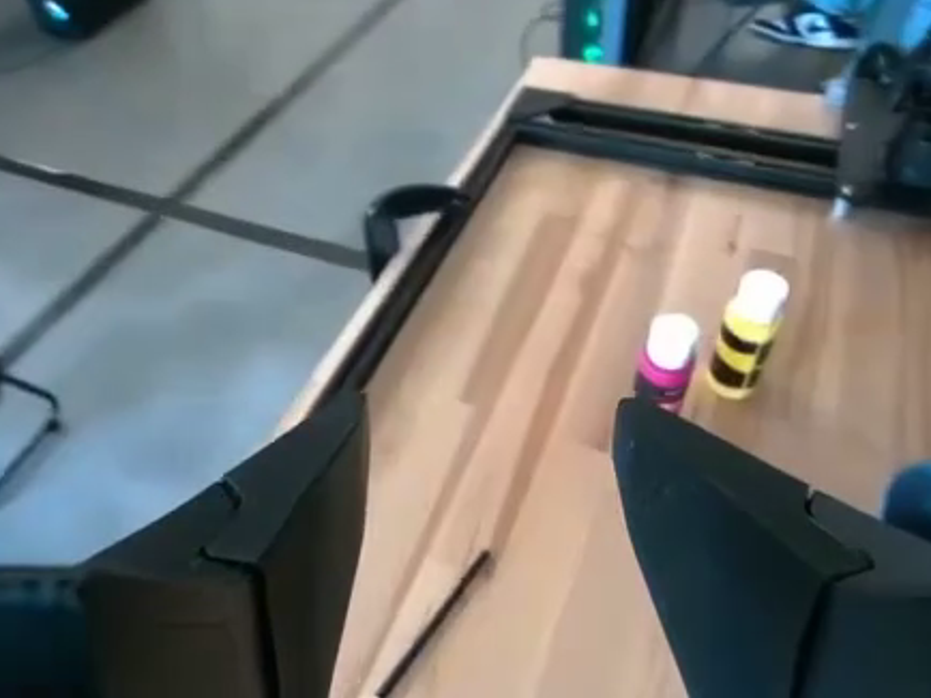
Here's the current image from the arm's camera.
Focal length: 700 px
Operator: Is the yellow bottle right of the gripper or left of it?
A: left
B: right
Robot: B
Operator: By how much should the gripper move forward to bring its tips level with the yellow bottle?
A: 31.6 centimetres
B: 55.6 centimetres
Robot: A
